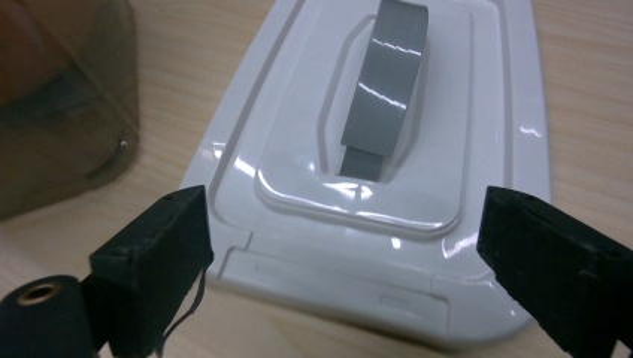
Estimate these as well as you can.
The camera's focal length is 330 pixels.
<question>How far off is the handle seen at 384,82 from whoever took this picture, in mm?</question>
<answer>Its depth is about 148 millimetres.</answer>
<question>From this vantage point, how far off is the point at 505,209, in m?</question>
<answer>Somewhere near 0.081 metres.</answer>
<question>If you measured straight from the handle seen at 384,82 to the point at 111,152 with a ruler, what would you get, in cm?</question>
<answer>Roughly 15.9 centimetres.</answer>
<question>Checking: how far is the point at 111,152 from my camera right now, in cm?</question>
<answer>It's roughly 18.8 centimetres from the lens.</answer>
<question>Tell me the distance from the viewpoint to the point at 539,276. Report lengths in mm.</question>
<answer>Maybe 72 millimetres.</answer>
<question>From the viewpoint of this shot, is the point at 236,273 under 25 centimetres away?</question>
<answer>yep</answer>
